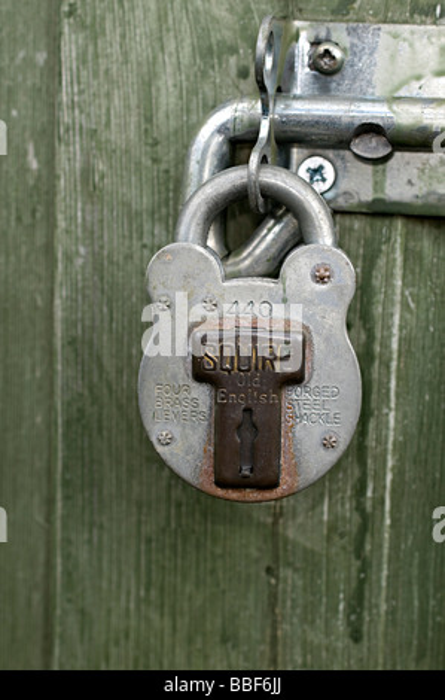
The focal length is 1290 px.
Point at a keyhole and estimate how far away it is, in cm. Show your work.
Location: (246, 443)
Endpoints: (246, 477), (247, 408)
Apparent span = sqrt((247 - 246)**2 + (477 - 408)**2) = 69 px
Actual span ~ 1.6 cm
Distance = focal length * actual span / apparent span = 1290 * 1.6 / 69 = 29.9 cm
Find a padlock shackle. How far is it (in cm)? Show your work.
Location: (271, 189)
Endpoints: (185, 204), (326, 204)
Apparent span = 326 - 185 = 141 px
Actual span ~ 3.2 cm
Distance = focal length * actual span / apparent span = 1290 * 3.2 / 141 = 29.3 cm
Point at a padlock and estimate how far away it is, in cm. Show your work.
Location: (252, 350)
Endpoints: (246, 499), (264, 166)
Apparent span = sqrt((264 - 246)**2 + (499 - 166)**2) = 333 px
Actual span ~ 7.6 cm
Distance = focal length * actual span / apparent span = 1290 * 7.6 / 333 = 29.4 cm
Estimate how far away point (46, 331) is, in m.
0.344
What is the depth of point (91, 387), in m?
0.341
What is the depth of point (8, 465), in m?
0.353
